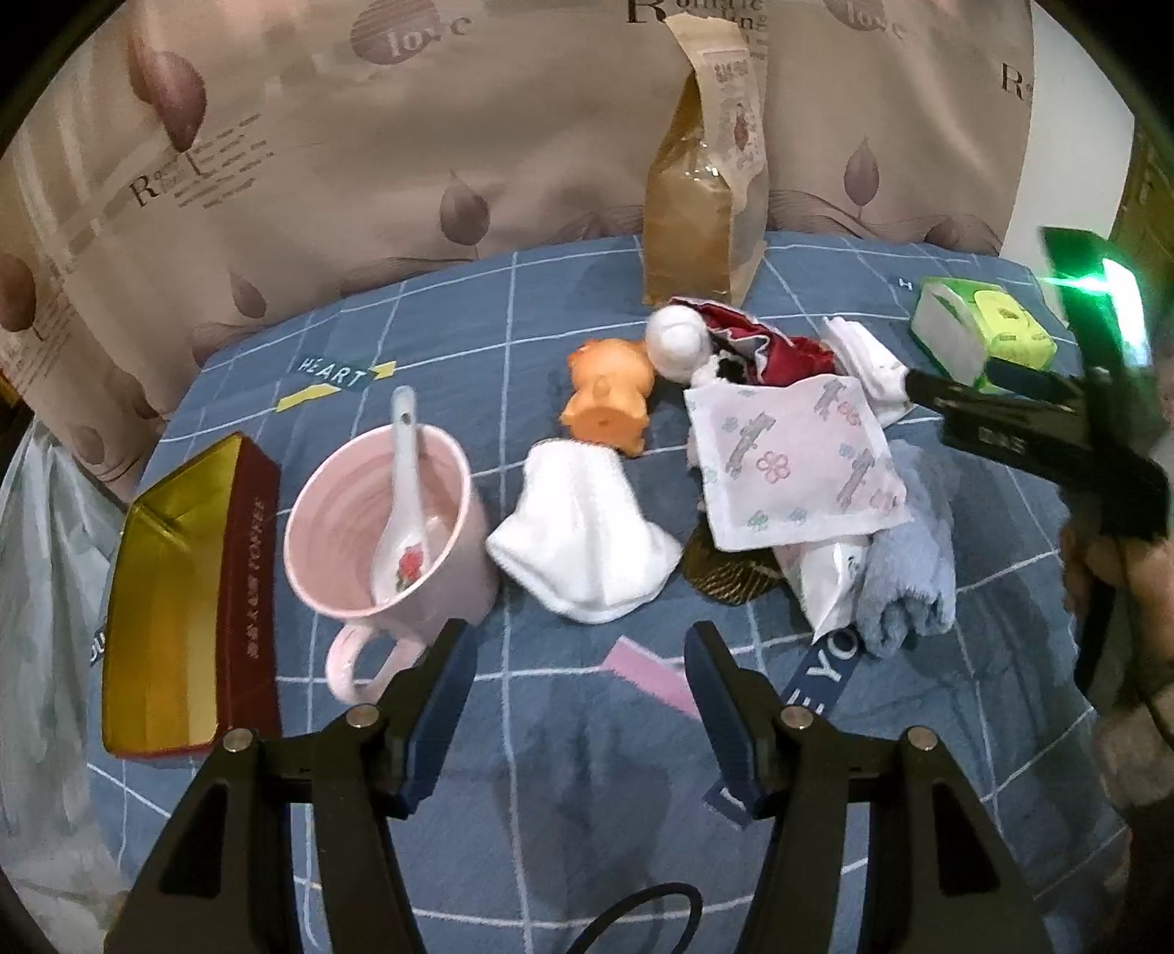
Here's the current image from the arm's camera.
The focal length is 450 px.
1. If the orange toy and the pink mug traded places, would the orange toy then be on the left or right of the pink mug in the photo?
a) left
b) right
a
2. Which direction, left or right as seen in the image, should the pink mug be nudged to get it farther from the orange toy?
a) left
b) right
a
